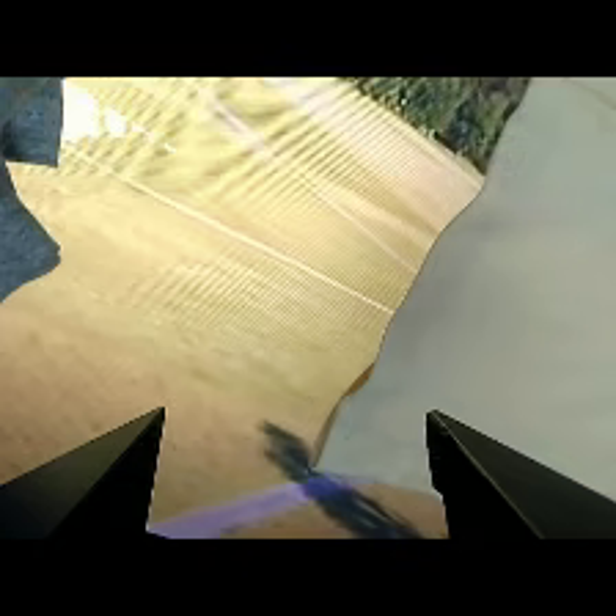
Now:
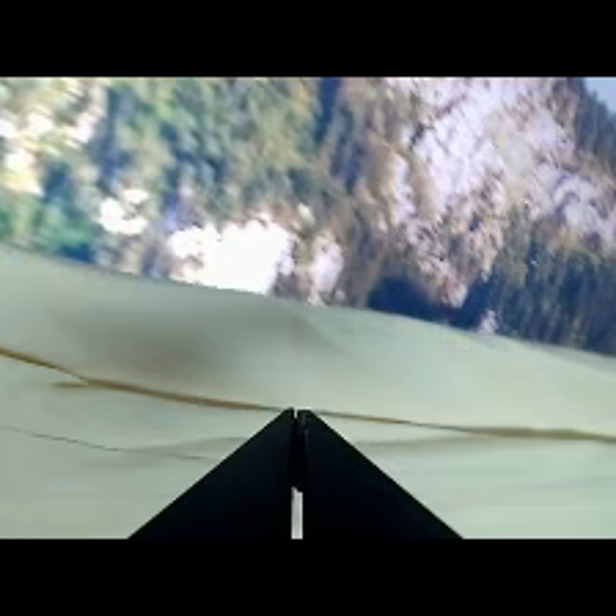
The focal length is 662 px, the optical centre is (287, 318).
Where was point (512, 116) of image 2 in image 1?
out of view
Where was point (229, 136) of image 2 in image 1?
out of view
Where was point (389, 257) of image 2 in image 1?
out of view
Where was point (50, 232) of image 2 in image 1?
out of view
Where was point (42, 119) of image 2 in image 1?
out of view
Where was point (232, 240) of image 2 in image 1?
out of view
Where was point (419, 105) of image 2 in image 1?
out of view
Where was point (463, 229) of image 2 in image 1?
out of view
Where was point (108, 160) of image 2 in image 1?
out of view
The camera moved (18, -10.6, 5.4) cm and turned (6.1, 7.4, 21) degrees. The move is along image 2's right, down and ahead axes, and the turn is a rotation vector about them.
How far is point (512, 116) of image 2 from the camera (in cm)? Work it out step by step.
Same point in image 1: out of view, so can't triangulate
Depth ≈ 32.5 cm
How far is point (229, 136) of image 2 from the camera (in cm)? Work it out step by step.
Same point in image 1: out of view, so can't triangulate
Depth ≈ 25.6 cm
